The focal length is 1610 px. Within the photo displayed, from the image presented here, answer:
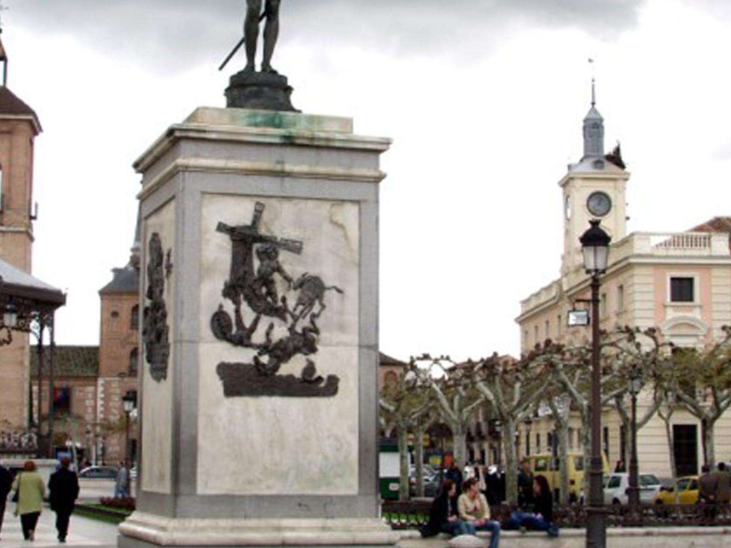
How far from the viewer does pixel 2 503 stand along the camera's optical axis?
20966mm

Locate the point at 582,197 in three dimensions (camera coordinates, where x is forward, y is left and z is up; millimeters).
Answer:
(73985, -9911, 3502)

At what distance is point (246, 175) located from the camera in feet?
40.8

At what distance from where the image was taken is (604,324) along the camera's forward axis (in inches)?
2699

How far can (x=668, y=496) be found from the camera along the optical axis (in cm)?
4099

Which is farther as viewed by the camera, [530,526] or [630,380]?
[630,380]

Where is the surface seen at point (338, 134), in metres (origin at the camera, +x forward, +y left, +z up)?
(12.66, 0.21, 1.10)

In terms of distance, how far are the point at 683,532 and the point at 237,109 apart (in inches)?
464

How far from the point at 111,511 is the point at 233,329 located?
17151mm

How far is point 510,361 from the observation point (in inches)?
1923

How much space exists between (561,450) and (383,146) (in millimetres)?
29009

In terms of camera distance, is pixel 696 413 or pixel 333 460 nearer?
pixel 333 460

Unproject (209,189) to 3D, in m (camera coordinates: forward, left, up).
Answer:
(12.33, 1.20, 0.65)

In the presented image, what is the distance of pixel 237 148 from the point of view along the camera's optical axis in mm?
12435

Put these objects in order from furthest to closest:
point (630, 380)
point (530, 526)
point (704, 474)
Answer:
1. point (630, 380)
2. point (704, 474)
3. point (530, 526)

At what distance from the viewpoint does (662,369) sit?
140ft

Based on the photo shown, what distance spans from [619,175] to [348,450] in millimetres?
62619

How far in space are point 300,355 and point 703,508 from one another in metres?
11.9

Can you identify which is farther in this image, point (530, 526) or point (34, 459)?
point (34, 459)

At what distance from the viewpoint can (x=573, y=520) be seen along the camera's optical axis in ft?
72.9

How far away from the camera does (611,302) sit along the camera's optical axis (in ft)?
220

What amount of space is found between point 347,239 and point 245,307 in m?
1.01

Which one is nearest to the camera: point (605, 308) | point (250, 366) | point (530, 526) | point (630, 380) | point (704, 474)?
point (250, 366)
